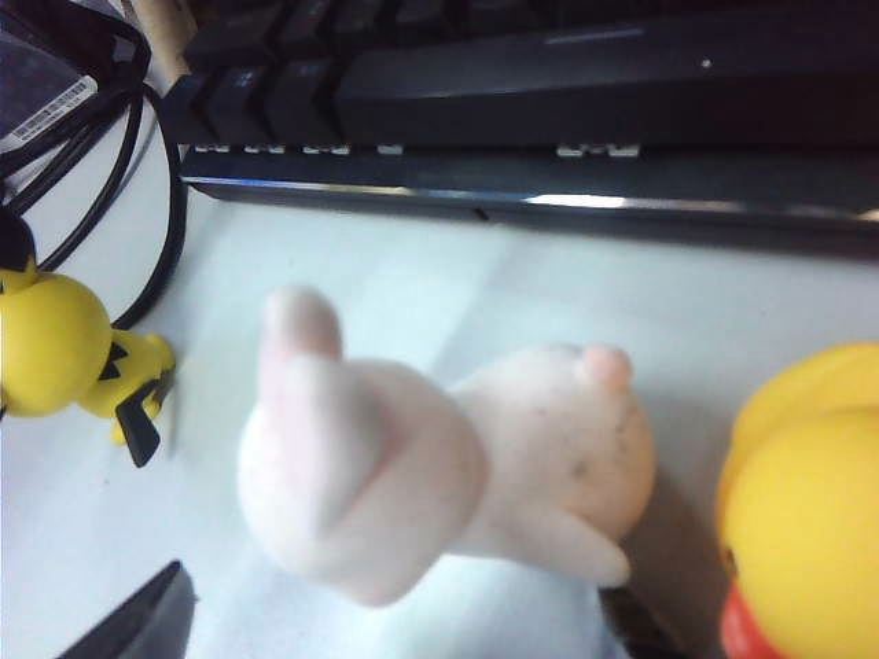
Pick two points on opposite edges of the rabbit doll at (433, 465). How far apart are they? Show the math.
Real span ≈ 5.8 cm
Opposite edges: (246, 428), (645, 507)
Apparent span = √((645 − 246)² + (507 − 428)²) = 407 px
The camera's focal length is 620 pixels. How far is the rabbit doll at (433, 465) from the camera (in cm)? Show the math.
Distance from the camera = focal length × real span ÷ apparent span = 620 × 5.8 ÷ 407 = 8.8 cm
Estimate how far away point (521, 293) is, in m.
0.14
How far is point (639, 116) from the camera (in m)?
0.10
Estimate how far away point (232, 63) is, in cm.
16.7
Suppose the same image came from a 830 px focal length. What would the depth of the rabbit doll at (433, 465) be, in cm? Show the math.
Distance from the camera = focal length × real span ÷ apparent span = 830 × 5.8 ÷ 407 = 11.8 cm
